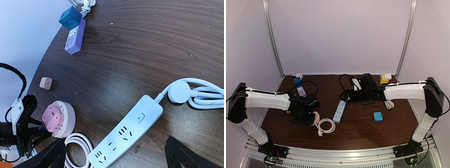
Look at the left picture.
Prompt: With 7 cm more along my pointing direction, would I still be short of the socket seen at (68, 119)? Answer in JSON.
Response: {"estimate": true}

Prompt: With 6 cm more along my pointing direction, would I still be short of the plug seen at (53, 117)? Answer in JSON.
Response: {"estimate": true}

Prompt: With 4 cm more along my pointing direction, would I still be short of the white power strip seen at (126, 136)? Answer in JSON.
Response: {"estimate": true}

Prompt: With 50 cm more along my pointing direction, would I still be short of the small pink adapter seen at (46, 83)? Answer in JSON.
Response: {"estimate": false}

Prompt: Say whether the arm needs to shift left or right to align with the small pink adapter seen at (46, 83). Answer in JSON.
Response: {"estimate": "left"}

